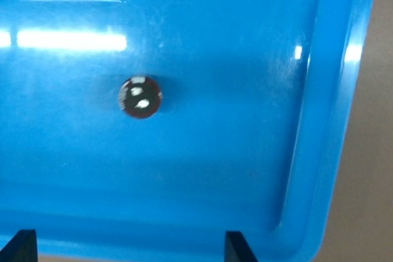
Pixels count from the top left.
> For the next grasp on the tray seen at (31,140), shift left or shift right?
Left
> If the hand keeps moving straight where it points, how far until the fingertips are level with the capacitor seen at (141,97)?
Approx. 7.1cm
> what in-plane offset gets the end effector aligned with the capacitor seen at (141,97) in the wrist cam view
Right by 0.3cm, up by 7.7cm
> From the end effector's own viewpoint, up or down to point at the tray seen at (31,140)?
Up
> I'd like the distance from the camera to the tray seen at (31,140).
Approx. 28.7cm
